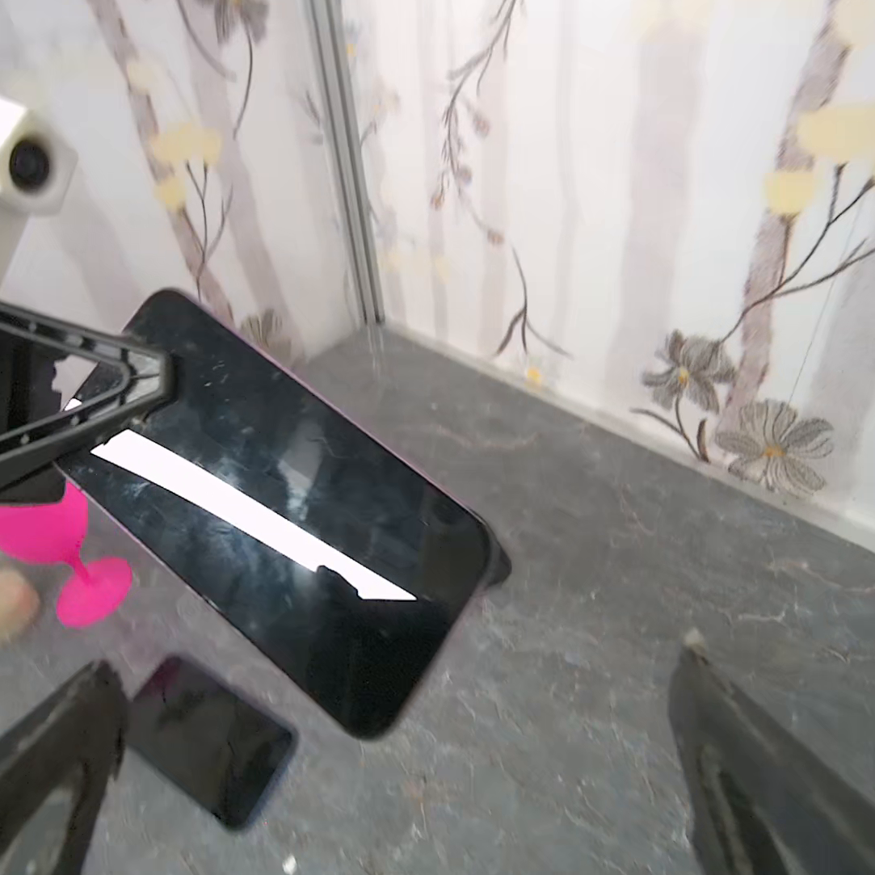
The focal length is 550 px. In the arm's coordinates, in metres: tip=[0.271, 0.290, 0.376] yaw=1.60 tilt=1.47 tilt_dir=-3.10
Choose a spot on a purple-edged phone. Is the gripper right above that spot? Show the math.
Purple-edged phone: pixel (342, 562)
Spot straight below the gripper: below the picture
Error right in the picture ≈ -0.019 m
Error up in the picture ≈ 0.061 m
Picture right, in the arm's axes = (cos(yaw), sin(yaw)) = (cos(1.60), sin(1.60)) = (-0.029, 1.000)
Picture up, in the arm's axes = (-sin(yaw), cos(yaw)) = (-1.000, -0.029)
Move = error right × picture right + error up × picture up = -0.019 × (-0.029, 1.000) + 0.061 × (-1.000, -0.029) = (-0.060, -0.021) m
New position = tip + move = (0.271, 0.290) + (-0.060, -0.021) = (0.211, 0.269) m
Distance to move = √((-0.060)² + (-0.021)²) = 0.064 m
Lined up (within 0.02 m)? 0.064 ≥ 0.02, so no
